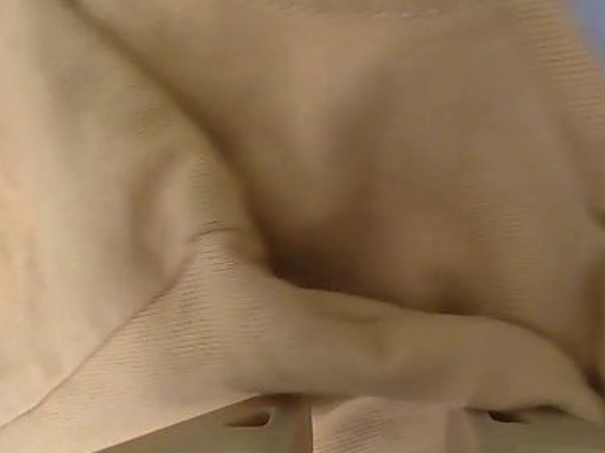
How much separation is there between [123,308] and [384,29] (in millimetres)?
56

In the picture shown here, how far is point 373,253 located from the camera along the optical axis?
8.6 cm

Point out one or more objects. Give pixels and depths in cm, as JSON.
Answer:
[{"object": "hem", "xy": [397, 344], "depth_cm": 8.3}]

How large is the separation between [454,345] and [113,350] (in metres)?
0.053

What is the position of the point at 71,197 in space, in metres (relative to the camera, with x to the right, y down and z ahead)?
(-0.033, -0.004, 0.096)

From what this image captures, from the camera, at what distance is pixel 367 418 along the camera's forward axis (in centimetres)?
9.3

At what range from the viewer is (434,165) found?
0.079 meters

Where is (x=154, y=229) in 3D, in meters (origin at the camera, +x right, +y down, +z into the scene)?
(-0.021, 0.000, 0.092)

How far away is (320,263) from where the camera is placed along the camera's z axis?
0.090 meters

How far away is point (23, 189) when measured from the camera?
103 mm

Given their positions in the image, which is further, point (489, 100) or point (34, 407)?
point (34, 407)

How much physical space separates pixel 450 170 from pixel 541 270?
1.7 cm

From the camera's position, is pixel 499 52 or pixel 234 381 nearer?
pixel 499 52

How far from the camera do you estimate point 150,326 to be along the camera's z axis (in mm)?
97

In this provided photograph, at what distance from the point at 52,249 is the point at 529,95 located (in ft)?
0.242

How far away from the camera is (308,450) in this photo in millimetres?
88

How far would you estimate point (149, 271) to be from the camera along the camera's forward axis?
0.095 metres

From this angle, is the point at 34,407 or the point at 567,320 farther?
the point at 34,407
